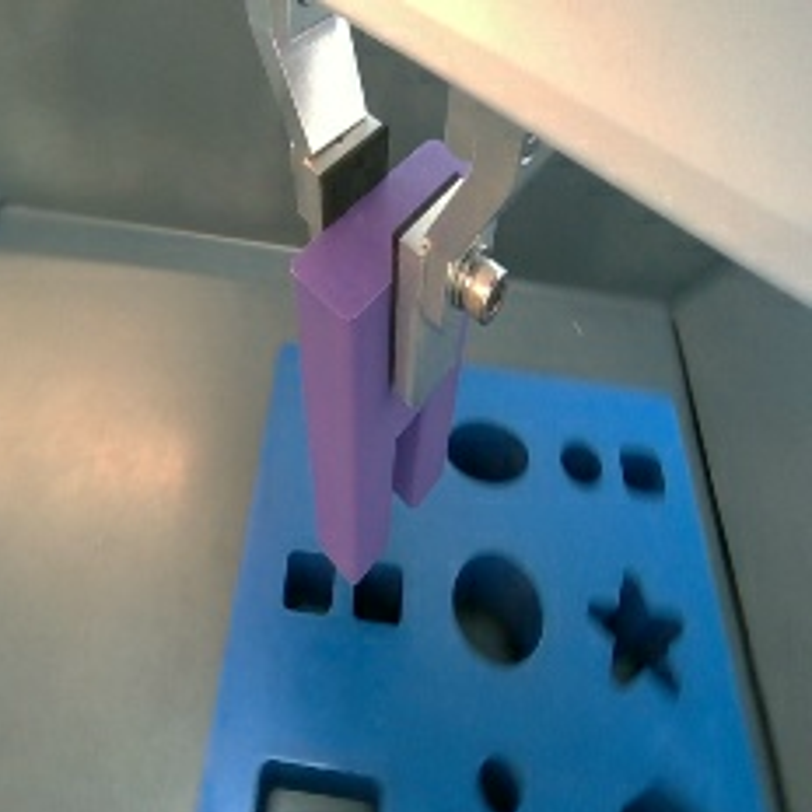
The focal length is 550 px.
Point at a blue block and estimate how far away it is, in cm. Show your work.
Location: (533, 687)
Endpoints: (232, 622), (722, 622)
Size in the image = 722 - 232 = 490 px
True size ≈ 23.1 cm
Depth = focal length × true size / size in the image = 550 × 23.1 / 490 = 25.9 cm
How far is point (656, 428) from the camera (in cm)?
30.6
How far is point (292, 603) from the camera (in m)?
0.28
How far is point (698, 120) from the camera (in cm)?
6.0
